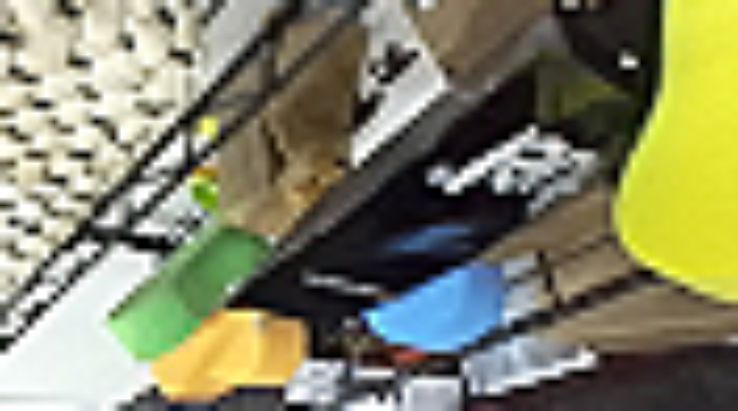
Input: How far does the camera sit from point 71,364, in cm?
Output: 150.2 cm
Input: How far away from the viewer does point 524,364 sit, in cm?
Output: 102.3 cm
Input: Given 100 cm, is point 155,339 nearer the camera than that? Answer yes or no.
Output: yes
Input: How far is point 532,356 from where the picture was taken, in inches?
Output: 39.9 in
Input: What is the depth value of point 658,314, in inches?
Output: 32.1 in
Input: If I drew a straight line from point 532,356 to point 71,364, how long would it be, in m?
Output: 1.001 m
